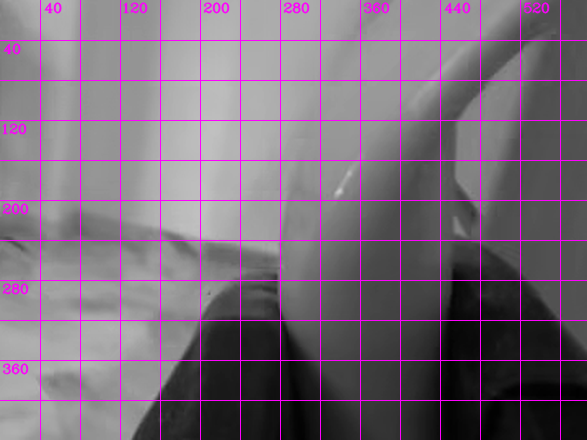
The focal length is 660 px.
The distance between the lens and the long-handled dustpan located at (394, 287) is 6.7 centimetres.
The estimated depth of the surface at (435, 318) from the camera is 7.2 centimetres.
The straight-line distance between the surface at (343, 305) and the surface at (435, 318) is 1.1 centimetres.
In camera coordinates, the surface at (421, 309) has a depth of 7.0 centimetres.
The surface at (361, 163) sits 6.5 centimetres from the camera.
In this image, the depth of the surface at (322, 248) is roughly 6.8 centimetres.
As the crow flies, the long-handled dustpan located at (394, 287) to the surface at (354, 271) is 0.4 centimetres.
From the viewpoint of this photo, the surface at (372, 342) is 7.0 centimetres away.
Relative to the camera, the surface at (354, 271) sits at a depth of 6.7 centimetres.
